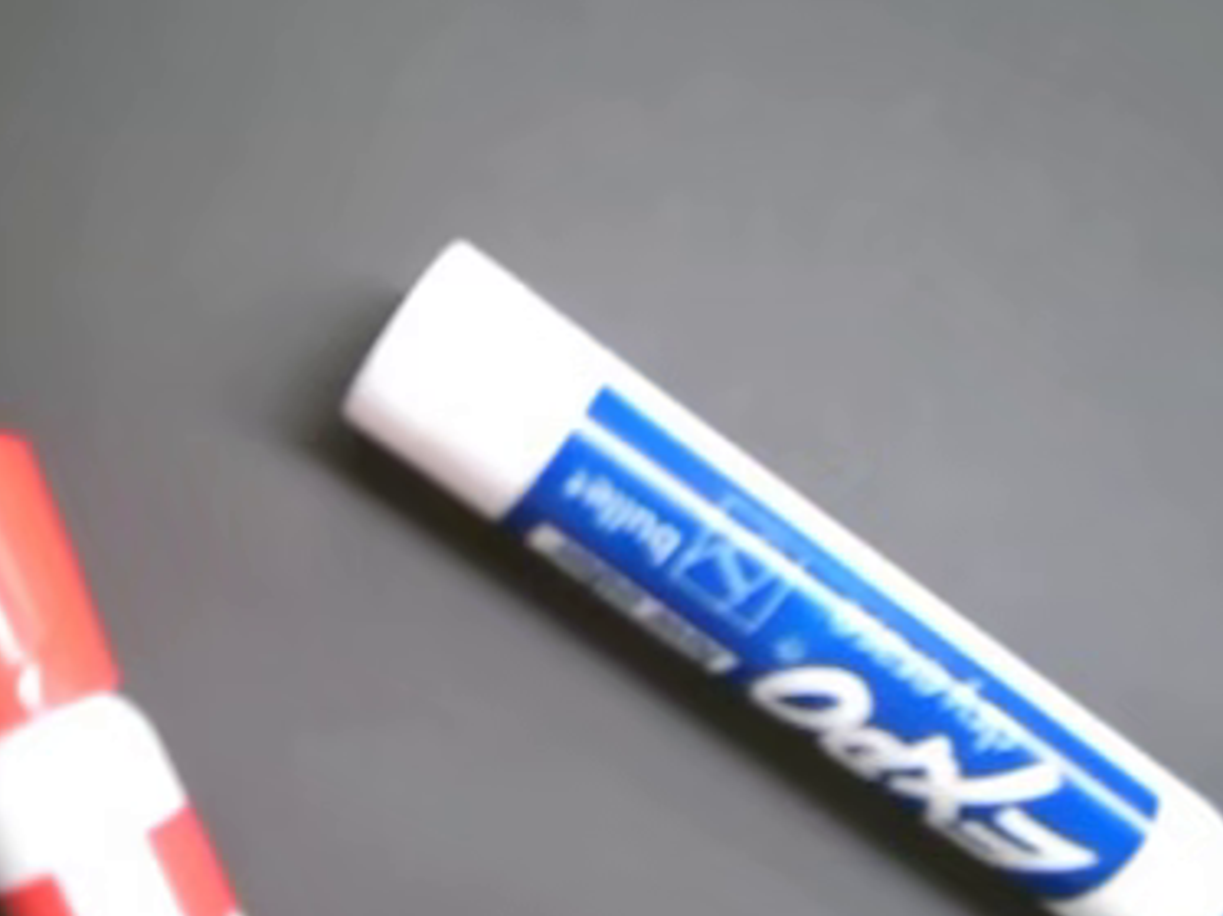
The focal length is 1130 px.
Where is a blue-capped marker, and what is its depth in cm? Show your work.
Location: (482, 384)
Opposite edges: (844, 763), (956, 614)
Size in pixels = sqrt((956 - 844)^2 + (763 - 614)^2) = 186 px
Physical size ≈ 1.7 cm
Distance from the camera = focal length * physical size / size in pixels = 1130 * 1.7 / 186 = 10.3 cm
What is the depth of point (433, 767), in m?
0.110
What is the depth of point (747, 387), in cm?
11.5
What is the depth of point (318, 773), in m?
0.109
